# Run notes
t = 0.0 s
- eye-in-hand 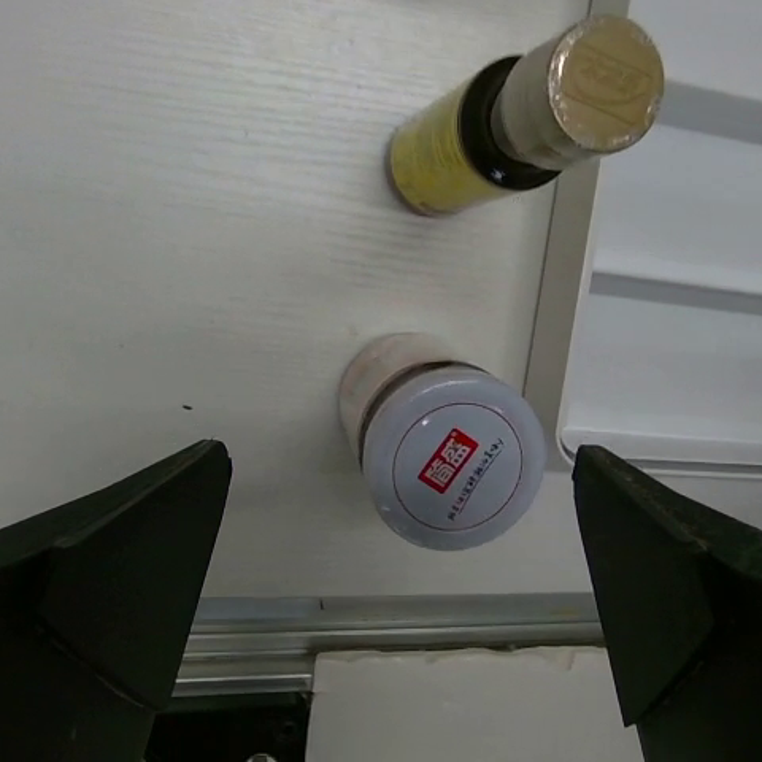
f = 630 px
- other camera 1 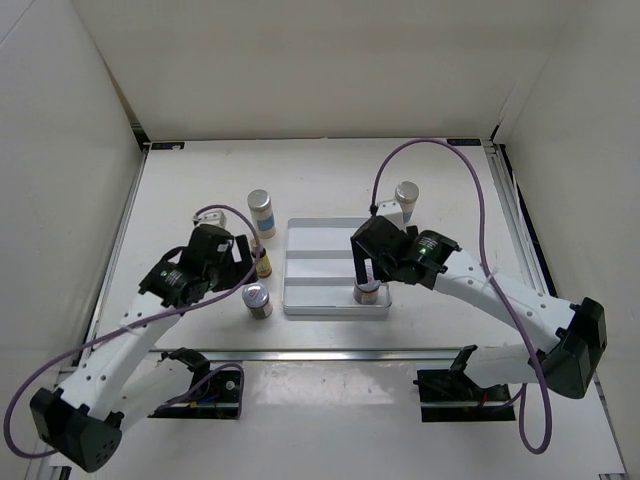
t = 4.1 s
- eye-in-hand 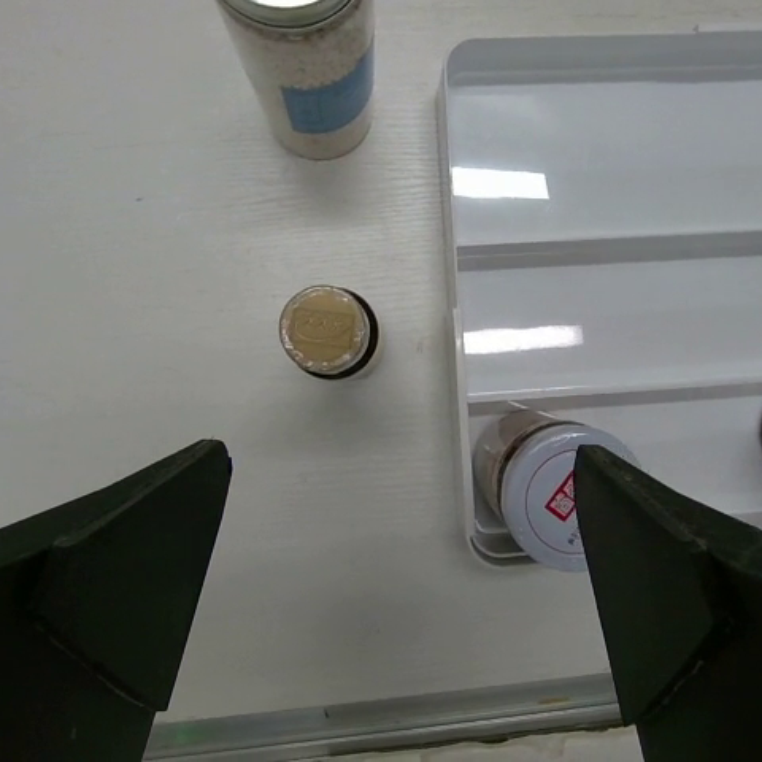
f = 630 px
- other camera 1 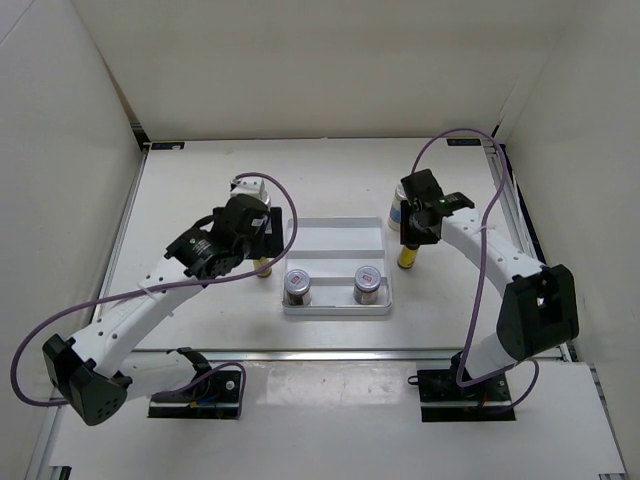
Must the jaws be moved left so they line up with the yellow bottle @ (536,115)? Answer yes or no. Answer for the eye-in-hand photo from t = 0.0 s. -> no
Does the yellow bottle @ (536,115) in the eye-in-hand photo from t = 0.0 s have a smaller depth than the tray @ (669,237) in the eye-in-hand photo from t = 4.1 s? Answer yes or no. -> yes
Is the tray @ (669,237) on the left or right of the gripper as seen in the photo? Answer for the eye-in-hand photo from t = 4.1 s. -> right
